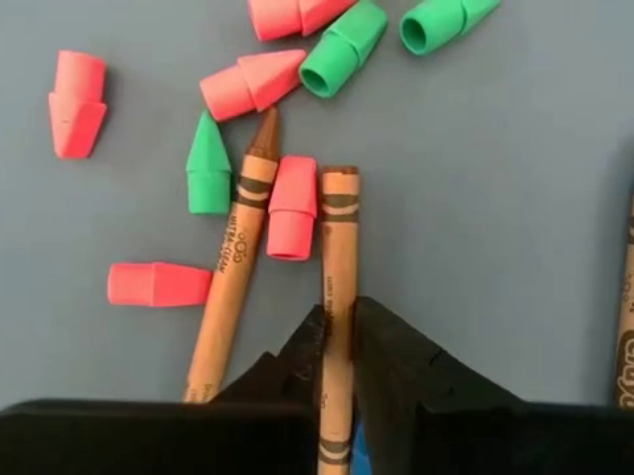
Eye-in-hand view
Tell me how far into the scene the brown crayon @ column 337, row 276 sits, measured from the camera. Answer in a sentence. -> The estimated depth of the brown crayon @ column 337, row 276 from the camera is 102 millimeters.
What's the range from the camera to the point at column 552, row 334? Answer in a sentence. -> The point at column 552, row 334 lies at roughly 115 millimeters from the camera.
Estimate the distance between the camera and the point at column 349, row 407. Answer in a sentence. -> Measured from the camera, the point at column 349, row 407 is 106 millimeters away.
